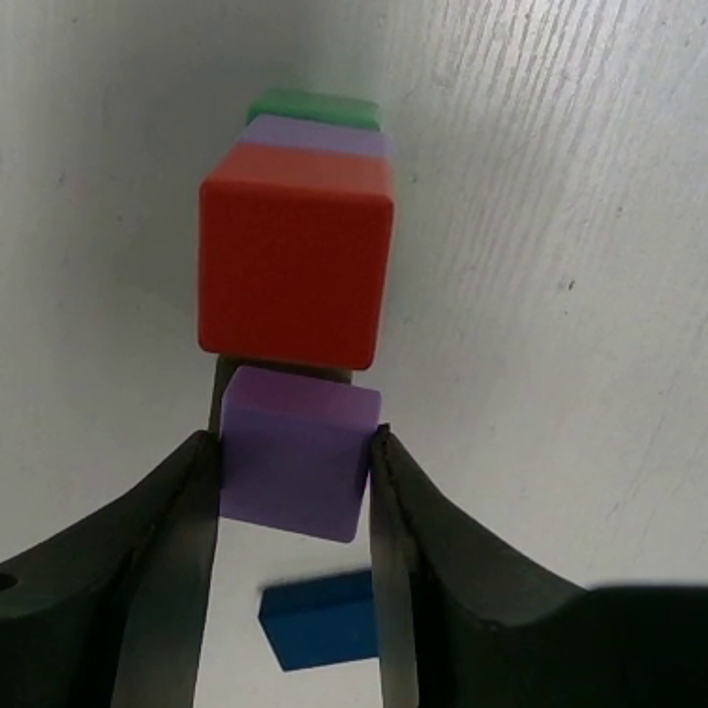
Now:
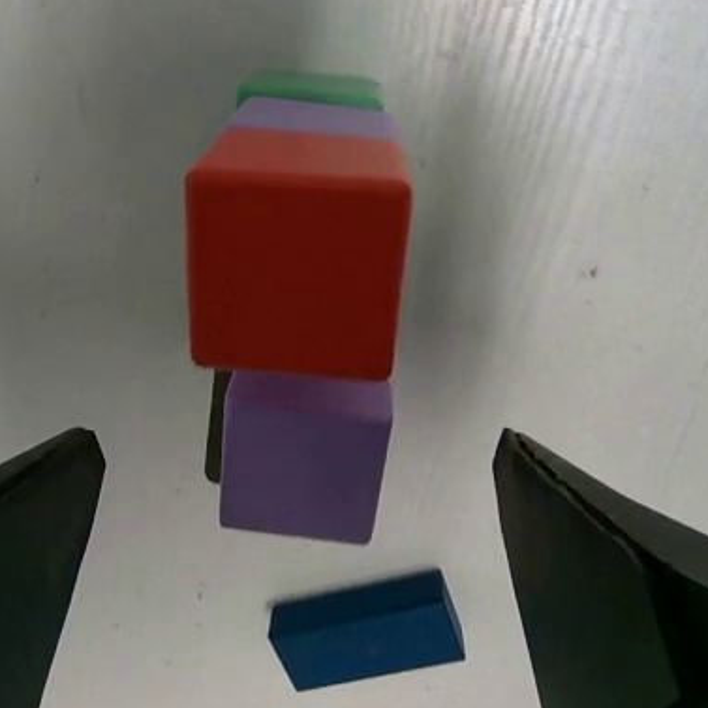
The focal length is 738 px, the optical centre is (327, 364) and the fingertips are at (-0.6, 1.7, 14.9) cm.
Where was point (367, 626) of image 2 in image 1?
[351, 612]
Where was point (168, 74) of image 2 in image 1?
[186, 87]
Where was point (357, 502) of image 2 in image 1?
[341, 502]
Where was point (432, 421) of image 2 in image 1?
[423, 419]
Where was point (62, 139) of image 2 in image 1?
[87, 144]
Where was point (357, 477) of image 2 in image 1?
[341, 478]
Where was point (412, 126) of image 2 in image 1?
[407, 145]
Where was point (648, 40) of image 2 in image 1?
[624, 74]
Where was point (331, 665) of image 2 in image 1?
[316, 647]
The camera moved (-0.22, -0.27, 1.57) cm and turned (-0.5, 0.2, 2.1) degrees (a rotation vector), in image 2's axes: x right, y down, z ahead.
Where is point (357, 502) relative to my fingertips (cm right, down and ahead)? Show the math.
Match in image 1: (341, 502)
Lens distortion: small
With the camera's turn undone = (341, 502) rotated by (0.5, -0.2, -2.1) degrees = (343, 495)
Parallax in x = 343 − 357 = -14 px
Pixels from centre = 343 − 327 = 16 px
Depth = (focal length × move right − pixels from centre × move ahead) ÷ parallax = (738 × (-0.22) − 16 × 1.57) ÷ (-14) = (-162.36 − 25.12) ÷ (-14) = -187.48 ÷ (-14) = 13.4 cm
Right of the camera = (x − centre x) × depth ÷ focal length = (357 − 327) × 13.4 ÷ 738 = 0.5 cm
Down from the camera = (y − centre y) × depth ÷ focal length = (502 − 364) × 13.4 ÷ 738 = 2.5 cm
From the fingertips = (right, down, depth) − fingertips = (0.5, 2.5, 13.4) − (-0.6, 1.7, 14.9) = (1.1, 0.8, -1.5) cm
Between the fingers? yes
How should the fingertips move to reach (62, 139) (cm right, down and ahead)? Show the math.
Match in image 1: (87, 144)
Lens distortion: small, but the parallax is too slight for a reliable depth
Depth ≈ 18.2 cm
Right of the camera = (x − centre x) × depth ÷ focal length = (62 − 327) × 18.2 ÷ 738 = -6.5 cm
Down from the camera = (y − centre y) × depth ÷ focal length = (139 − 364) × 18.2 ÷ 738 = -5.5 cm
From the fingertips = (right, down, depth) − fingertips = (-6.5, -5.5, 18.2) − (-0.6, 1.7, 14.9) = (-5.9, -7.2, 3.3) cm
Between the fingers? no
